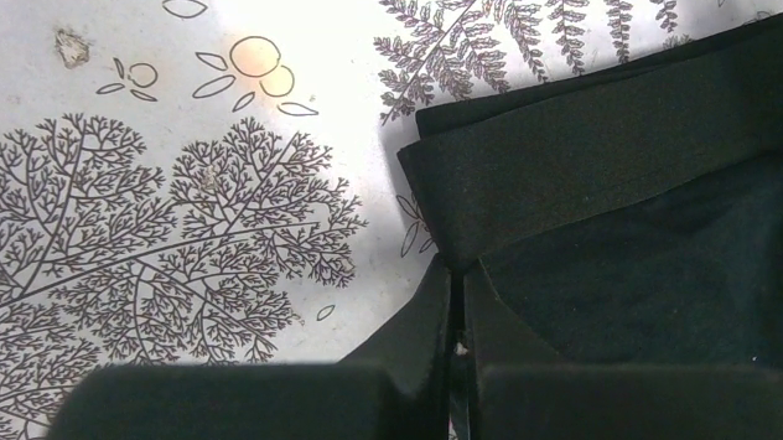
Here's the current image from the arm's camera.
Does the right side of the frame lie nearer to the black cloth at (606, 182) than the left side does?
yes
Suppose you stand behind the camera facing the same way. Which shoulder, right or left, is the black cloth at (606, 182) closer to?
right
